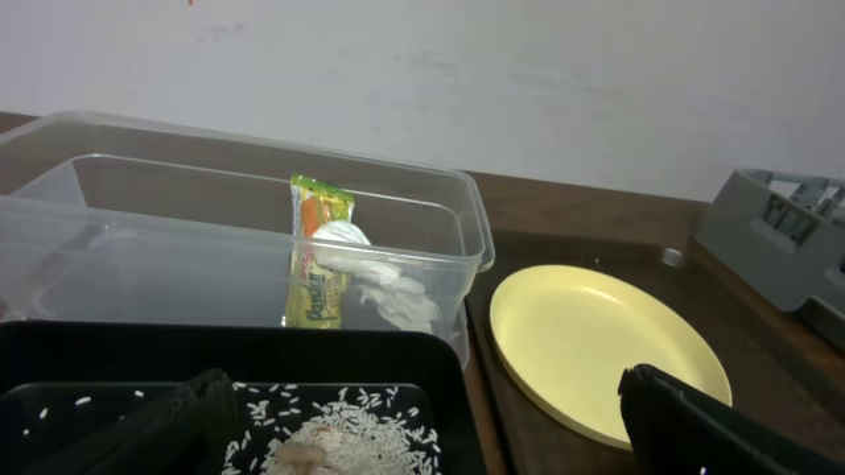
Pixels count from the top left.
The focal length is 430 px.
Q1. On which side, left or right, of the fingers is the plate located at 582,327? Reply in plain English.
A1. With the gripper as reference, the plate located at 582,327 sits to the right.

Q2. Quick check: fingertips to the plate located at 582,327, along the approach axis, how far? Reply in plain English.
A2. Along where the gripper points, the separation between its tips and the plate located at 582,327 is 226 mm.

Q3. Does the snack wrapper located at 324,203 lie left or right of the jaws? Reply in plain English.
A3. The side of the gripper that the snack wrapper located at 324,203 is on is the left.

Q4. how far in front of the tool tip is the snack wrapper located at 324,203, along the approach
Reply in plain English.
A4. The remaining forward travel before the fingers are even with the snack wrapper located at 324,203 is 249 mm.

